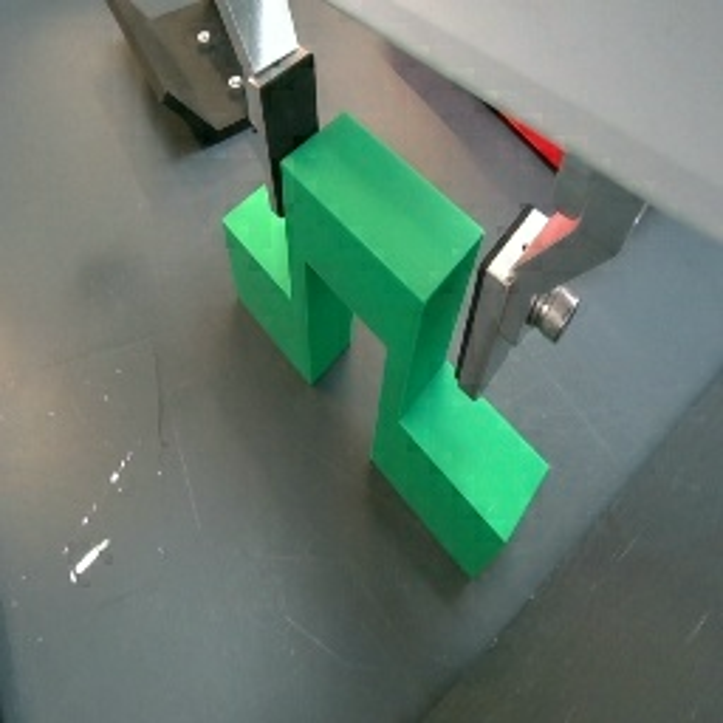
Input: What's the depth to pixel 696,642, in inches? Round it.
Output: 5
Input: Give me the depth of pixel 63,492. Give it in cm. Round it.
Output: 20
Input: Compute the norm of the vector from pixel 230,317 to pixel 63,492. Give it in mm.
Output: 99
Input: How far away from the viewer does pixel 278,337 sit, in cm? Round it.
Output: 23
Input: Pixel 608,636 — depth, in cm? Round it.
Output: 15
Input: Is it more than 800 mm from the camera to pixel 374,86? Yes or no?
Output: No
